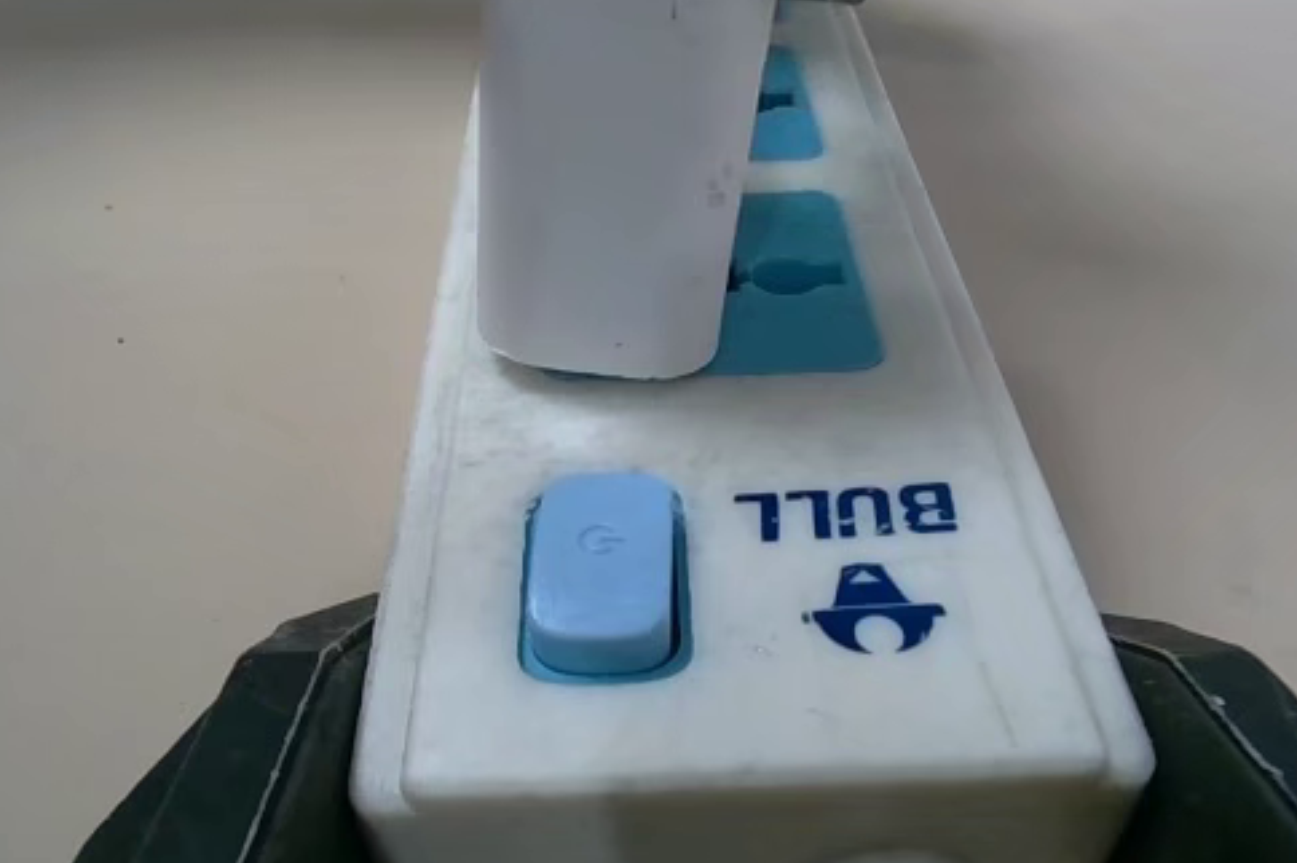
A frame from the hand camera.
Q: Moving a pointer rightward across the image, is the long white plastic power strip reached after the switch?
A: yes
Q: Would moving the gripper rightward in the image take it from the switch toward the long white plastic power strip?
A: yes
